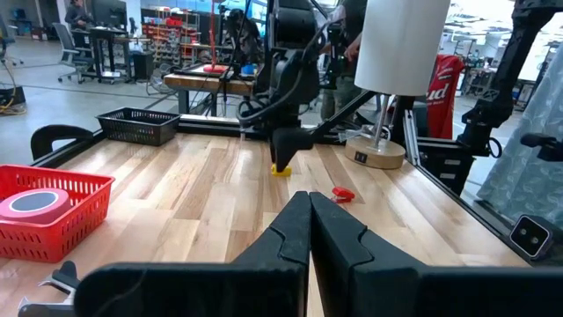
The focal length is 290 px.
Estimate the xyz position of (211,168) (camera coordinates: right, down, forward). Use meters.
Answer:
(-0.143, 0.015, 0.565)

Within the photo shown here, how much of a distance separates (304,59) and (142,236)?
323mm

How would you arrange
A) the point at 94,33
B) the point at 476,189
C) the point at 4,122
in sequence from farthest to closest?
the point at 94,33, the point at 4,122, the point at 476,189

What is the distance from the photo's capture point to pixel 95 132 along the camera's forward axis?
24.93 inches

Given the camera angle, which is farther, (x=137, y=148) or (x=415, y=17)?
(x=137, y=148)

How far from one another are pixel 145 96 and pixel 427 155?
398.3cm

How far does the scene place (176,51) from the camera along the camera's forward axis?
386.3 centimetres

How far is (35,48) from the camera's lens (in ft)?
14.915

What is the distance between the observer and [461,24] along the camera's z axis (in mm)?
3385

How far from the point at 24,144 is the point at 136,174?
2533 millimetres

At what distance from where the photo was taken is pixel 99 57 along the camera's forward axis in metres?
4.075

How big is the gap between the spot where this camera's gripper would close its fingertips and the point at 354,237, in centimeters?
4.0

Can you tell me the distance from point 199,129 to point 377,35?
1.574 feet

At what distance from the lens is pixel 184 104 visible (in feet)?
4.548

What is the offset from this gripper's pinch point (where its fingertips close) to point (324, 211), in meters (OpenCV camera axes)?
(0.002, -0.004, -0.023)

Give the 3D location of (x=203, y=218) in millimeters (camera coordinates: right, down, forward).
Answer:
(-115, 82, 408)

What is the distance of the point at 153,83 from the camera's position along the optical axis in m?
4.045

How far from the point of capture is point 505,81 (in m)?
0.660

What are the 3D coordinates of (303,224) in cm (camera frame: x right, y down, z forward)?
(0.5, 1.7, 7.8)

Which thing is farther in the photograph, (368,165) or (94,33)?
(94,33)

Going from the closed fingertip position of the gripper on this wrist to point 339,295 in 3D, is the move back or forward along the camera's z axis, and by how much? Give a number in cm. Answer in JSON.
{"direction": "back", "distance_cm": 4.1}

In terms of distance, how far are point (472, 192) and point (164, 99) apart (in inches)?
136.61

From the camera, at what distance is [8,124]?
2.621 m

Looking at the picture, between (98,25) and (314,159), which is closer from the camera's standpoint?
(314,159)

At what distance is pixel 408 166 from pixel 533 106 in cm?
155.8

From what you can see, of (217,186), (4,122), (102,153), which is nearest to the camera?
(217,186)

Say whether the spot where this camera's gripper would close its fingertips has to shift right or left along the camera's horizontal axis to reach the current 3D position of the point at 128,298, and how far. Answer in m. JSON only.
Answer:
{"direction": "left", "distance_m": 0.030}
